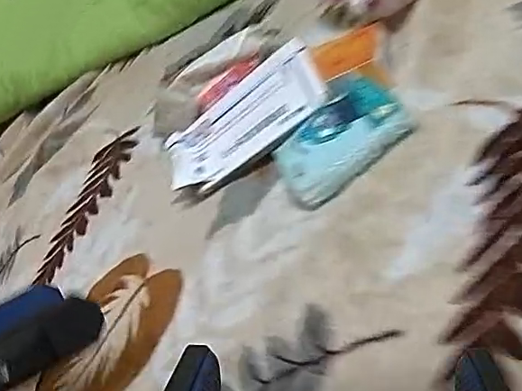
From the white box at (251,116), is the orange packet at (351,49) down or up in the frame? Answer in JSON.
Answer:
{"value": "up"}
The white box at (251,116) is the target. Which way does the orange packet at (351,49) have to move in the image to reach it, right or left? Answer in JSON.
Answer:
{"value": "left"}
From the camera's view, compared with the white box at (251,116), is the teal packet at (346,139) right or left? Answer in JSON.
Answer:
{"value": "right"}
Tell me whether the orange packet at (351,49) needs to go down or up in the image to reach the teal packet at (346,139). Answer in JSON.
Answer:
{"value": "down"}
